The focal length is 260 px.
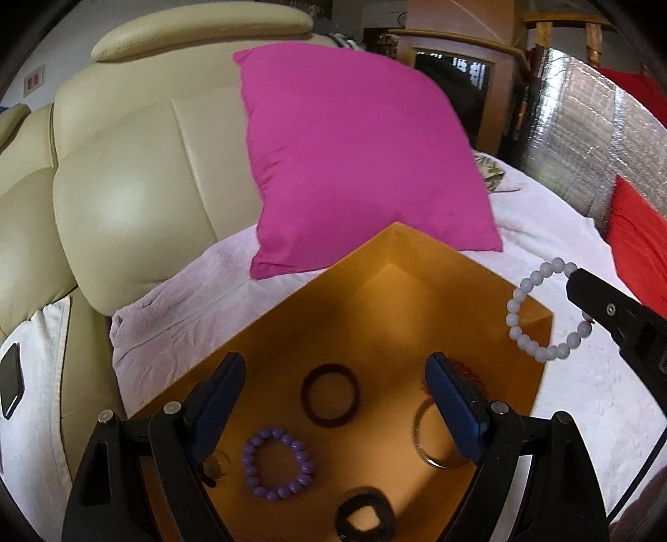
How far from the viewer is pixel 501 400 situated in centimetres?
17.1

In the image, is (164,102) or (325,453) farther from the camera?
(164,102)

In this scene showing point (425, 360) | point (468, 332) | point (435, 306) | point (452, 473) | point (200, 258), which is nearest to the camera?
point (452, 473)

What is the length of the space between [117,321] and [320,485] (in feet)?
0.986

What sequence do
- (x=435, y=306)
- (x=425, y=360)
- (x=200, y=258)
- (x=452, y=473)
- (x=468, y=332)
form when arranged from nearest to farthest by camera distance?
(x=452, y=473)
(x=425, y=360)
(x=468, y=332)
(x=435, y=306)
(x=200, y=258)

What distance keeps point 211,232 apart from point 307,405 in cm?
24.2

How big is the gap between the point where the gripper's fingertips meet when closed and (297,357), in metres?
0.093

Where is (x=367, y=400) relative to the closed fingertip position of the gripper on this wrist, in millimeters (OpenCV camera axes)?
(27, 55, 56)

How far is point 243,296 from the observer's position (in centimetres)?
26.9

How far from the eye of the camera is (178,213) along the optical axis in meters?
0.268

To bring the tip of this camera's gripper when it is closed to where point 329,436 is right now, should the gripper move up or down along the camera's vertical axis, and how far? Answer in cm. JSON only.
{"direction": "down", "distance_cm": 7.6}

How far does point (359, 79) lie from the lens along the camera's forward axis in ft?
0.815

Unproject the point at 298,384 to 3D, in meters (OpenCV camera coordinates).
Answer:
(-0.028, 0.079, 0.196)

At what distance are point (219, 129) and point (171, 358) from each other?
29.5 cm

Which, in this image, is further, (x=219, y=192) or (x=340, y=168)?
(x=219, y=192)

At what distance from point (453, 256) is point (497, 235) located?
0.201m

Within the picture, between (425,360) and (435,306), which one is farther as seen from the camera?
(435,306)

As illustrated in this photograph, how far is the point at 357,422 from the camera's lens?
0.175m

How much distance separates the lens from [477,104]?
53.8cm

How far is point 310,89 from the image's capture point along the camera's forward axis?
232mm

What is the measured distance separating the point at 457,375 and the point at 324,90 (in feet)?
1.010

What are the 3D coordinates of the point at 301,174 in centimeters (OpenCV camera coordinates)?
(-3.2, -11.2, 23.8)

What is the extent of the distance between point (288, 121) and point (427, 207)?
0.185 metres

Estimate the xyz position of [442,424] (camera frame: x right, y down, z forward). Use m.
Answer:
(0.088, 0.110, 0.169)

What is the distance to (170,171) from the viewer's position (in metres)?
0.253

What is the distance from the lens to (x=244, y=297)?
0.880 feet

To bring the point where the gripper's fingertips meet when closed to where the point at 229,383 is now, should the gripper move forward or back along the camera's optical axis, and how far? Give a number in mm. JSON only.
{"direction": "back", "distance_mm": 38}
